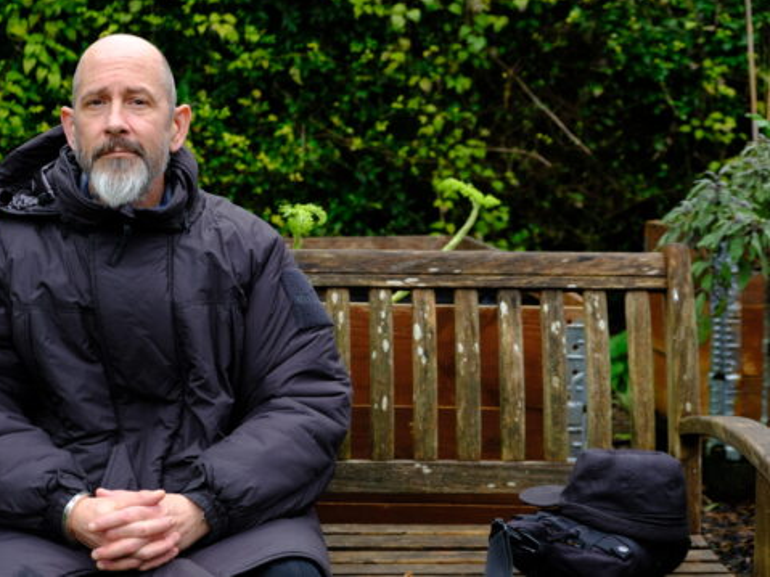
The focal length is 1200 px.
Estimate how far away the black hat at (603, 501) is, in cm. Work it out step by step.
Edges: (519, 495), (688, 516)
True size ≈ 39.1 cm
Apparent size = √((688 - 519)² + (516 - 495)²) = 170 px
Depth = focal length · true size / apparent size = 1200 · 39.1 / 170 = 276.0 cm
